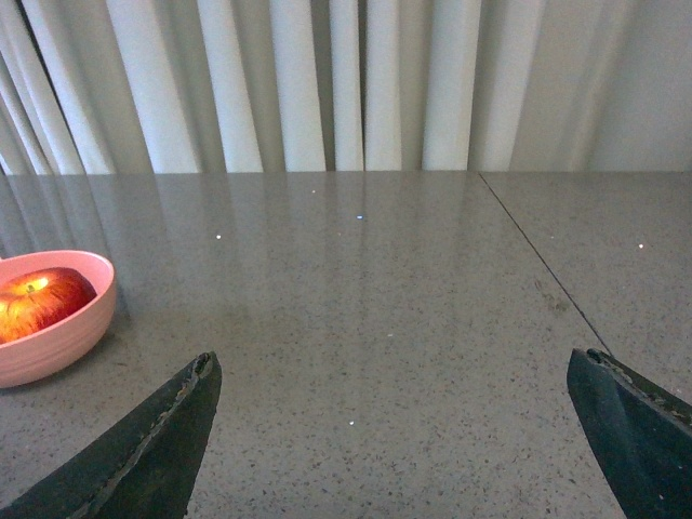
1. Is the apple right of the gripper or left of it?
Left.
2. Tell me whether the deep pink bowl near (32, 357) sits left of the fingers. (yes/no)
Yes.
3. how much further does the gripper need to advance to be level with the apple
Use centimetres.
~18.4 cm.
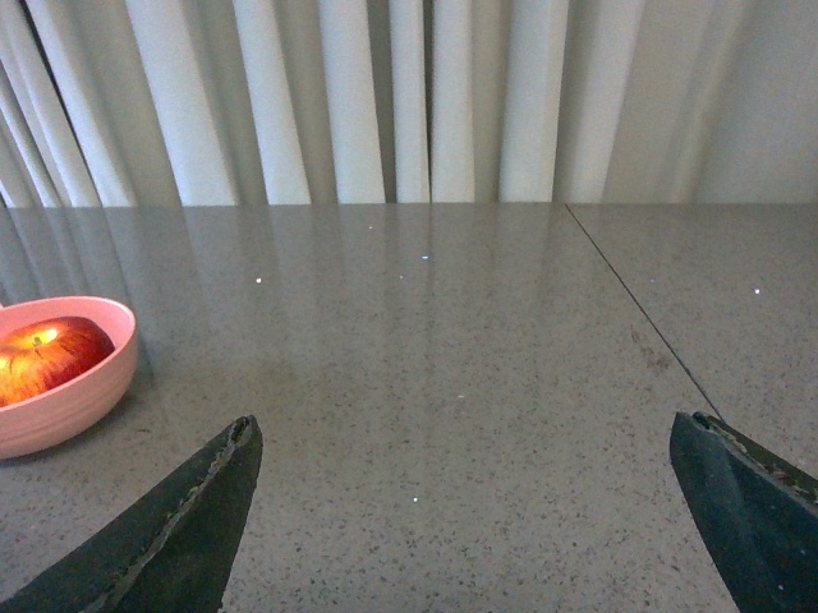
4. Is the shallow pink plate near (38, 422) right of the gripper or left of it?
Left.
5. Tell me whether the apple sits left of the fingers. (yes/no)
Yes.
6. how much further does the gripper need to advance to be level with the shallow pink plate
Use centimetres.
~14.2 cm.
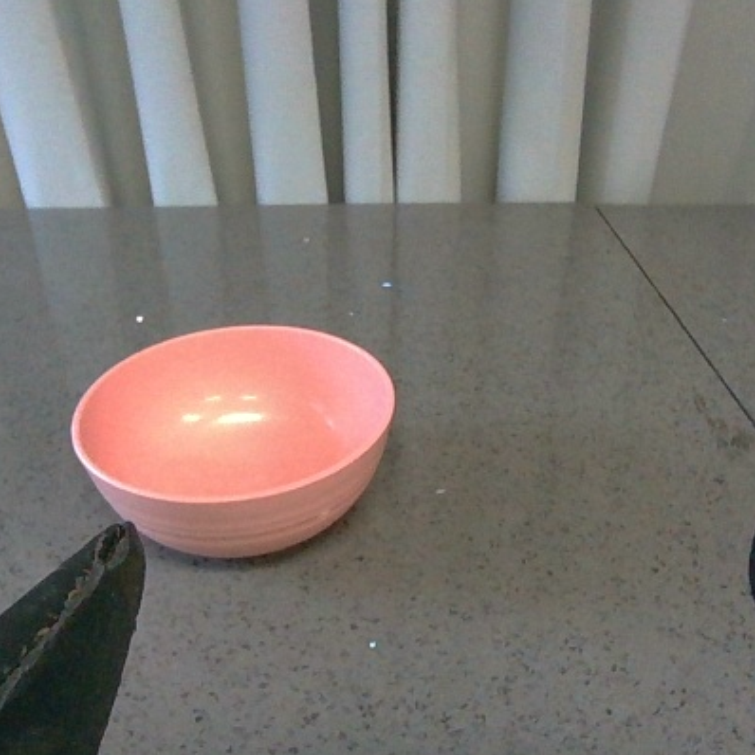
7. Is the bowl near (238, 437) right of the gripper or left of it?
Left.
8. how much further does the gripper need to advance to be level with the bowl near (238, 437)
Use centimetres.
~24.7 cm.
